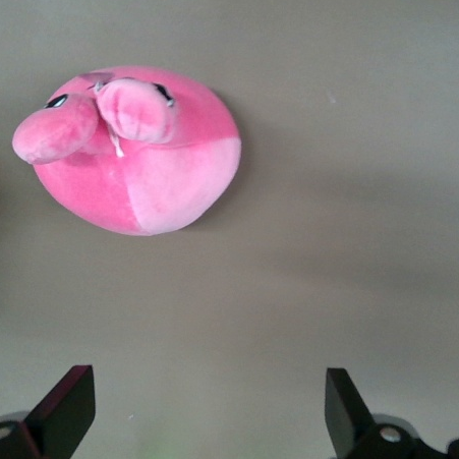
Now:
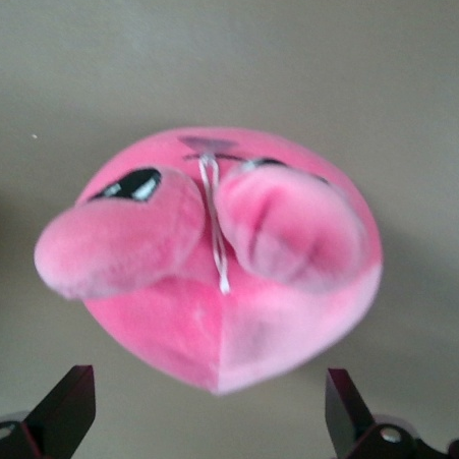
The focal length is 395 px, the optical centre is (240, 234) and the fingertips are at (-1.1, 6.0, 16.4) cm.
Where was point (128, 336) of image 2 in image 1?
[82, 205]
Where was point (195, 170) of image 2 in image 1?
[92, 93]
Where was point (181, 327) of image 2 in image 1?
[105, 184]
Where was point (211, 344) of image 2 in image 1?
[123, 189]
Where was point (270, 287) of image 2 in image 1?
[146, 151]
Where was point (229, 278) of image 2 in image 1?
[121, 148]
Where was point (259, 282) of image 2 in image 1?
[139, 149]
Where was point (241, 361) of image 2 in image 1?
[143, 197]
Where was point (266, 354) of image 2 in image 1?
[158, 193]
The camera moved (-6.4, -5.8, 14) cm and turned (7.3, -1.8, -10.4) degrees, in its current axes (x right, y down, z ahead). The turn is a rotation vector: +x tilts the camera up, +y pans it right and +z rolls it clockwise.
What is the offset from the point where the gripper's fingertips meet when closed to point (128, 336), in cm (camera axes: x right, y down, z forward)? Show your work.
Match in image 1: (82, 205)
Lens distortion: small
With the camera's turn undone = (82, 205) rotated by (-7.3, 1.8, 10.4) degrees = (100, 229)
Shift in y = 229 - 336 = -107 px
Pixels from centre = 229 - 234 = -5 px
Depth = (focal length × move down - pixels from centre × move ahead) / shift = (395 × (-5.8) - (-5) × 14) / (-107) = (-2291 - (-70)) / (-107) = -2221 / (-107) = 20.8 cm
Right of the camera = (x - centre x) × depth / focal length = (128 - 240) × 20.8 / 395 = -5.9 cm
Down from the camera = (y - centre y) × depth / focal length = (336 - 234) × 20.8 / 395 = 5.4 cm
From the fingertips = (right, down, depth) - fingertips = (-5.9, 5.4, 20.8) - (-1.1, 6.0, 16.4) = (-4.8, -0.6, 4.4) cm
Between the fingers? no
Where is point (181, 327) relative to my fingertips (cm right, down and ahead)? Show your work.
Match in image 1: (105, 184)
Lens distortion: small
With the camera's turn undone = (105, 184) rotated by (-7.3, 1.8, 10.4) degrees = (127, 213)
Shift in y = 213 - 327 = -114 px
Pixels from centre = 213 - 234 = -21 px
Depth = (focal length × move down - pixels from centre × move ahead) / shift = (395 × (-5.8) - (-21) × 14) / (-114) = (-2291 - (-294)) / (-114) = -1997 / (-114) = 17.5 cm
Right of the camera = (x - centre x) × depth / focal length = (181 - 240) × 17.5 / 395 = -2.6 cm
Down from the camera = (y - centre y) × depth / focal length = (327 - 234) × 17.5 / 395 = 4.1 cm
From the fingertips = (right, down, depth) - fingertips = (-2.6, 4.1, 17.5) - (-1.1, 6.0, 16.4) = (-1.5, -1.9, 1.1) cm
Between the fingers? maybe
